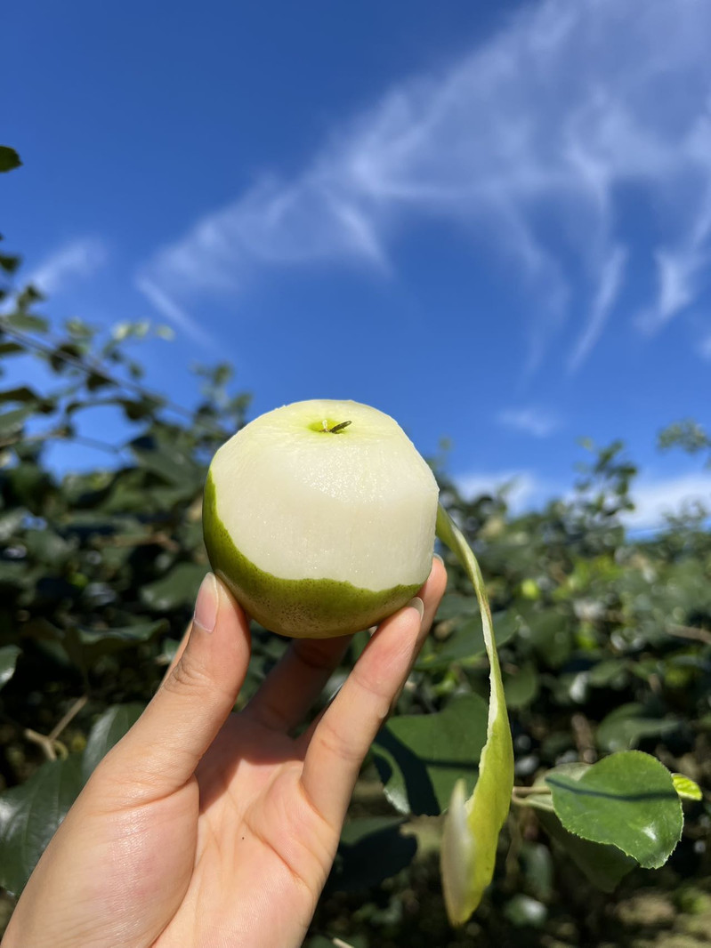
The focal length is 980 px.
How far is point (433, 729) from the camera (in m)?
0.355
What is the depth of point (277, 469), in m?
0.320
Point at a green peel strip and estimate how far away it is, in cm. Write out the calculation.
Location: (494, 769)
Edges: (443, 507), (463, 922)
Size in the image = √((463 − 443)² + (922 − 507)²) = 415 px
Physical size ≈ 10.8 cm
Distance = focal length × physical size / size in the image = 980 × 10.8 / 415 = 25.5 cm
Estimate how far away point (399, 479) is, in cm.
32.4
